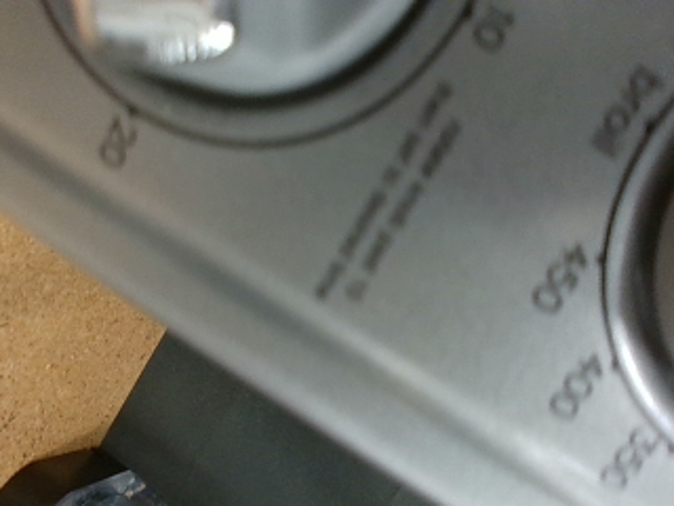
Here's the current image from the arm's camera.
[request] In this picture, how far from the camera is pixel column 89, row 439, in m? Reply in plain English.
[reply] From the lens, pixel column 89, row 439 is about 0.449 meters away.
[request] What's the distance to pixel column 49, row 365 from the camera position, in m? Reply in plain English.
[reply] Pixel column 49, row 365 sits 0.335 meters from the camera.
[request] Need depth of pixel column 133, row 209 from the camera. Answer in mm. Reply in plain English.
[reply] Looking through the camera, pixel column 133, row 209 is about 61 millimeters away.
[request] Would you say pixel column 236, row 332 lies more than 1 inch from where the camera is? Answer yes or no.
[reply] Yes
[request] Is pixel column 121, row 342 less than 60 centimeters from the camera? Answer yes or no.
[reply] Yes
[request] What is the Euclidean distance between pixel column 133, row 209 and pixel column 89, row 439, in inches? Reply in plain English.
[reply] A string stretched from pixel column 133, row 209 to pixel column 89, row 439 would measure 17.3 inches.
